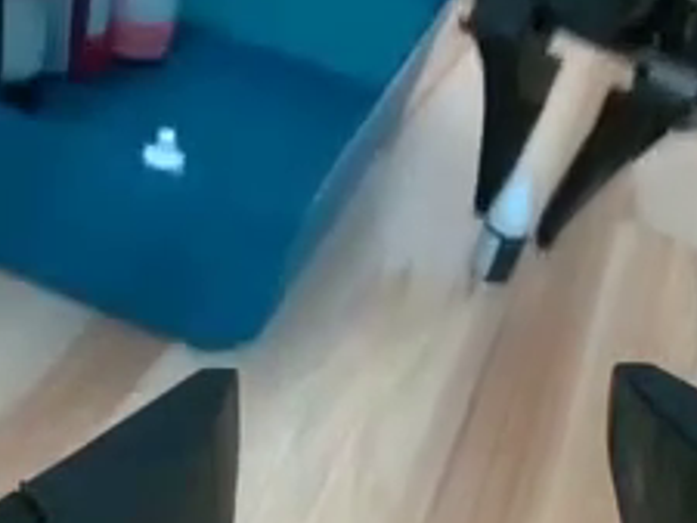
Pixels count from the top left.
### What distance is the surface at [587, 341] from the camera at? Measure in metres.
0.397 m

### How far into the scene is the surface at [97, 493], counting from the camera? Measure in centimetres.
7.5 cm

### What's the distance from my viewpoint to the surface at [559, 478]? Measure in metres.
0.334 m

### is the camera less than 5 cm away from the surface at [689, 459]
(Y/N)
N

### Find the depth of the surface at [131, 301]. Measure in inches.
13.0 in

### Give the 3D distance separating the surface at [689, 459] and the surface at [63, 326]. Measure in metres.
0.276 m

